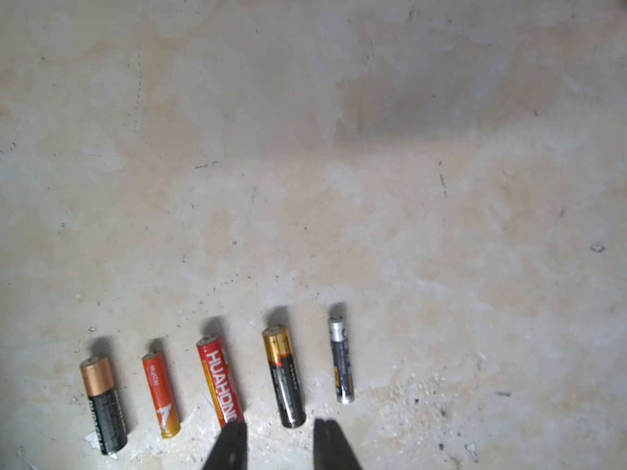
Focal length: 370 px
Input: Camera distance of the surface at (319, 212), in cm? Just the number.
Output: 19.7
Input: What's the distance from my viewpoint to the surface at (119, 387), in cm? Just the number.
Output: 19.2
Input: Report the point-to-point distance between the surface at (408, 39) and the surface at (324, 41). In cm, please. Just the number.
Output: 4.2
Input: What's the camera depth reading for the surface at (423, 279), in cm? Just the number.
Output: 20.6
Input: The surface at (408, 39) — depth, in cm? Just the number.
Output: 19.4
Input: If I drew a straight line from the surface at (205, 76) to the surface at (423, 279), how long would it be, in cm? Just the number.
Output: 15.2
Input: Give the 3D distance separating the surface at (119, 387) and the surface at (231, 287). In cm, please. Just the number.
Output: 8.3
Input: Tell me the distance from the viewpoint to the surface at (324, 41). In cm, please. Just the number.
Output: 19.0
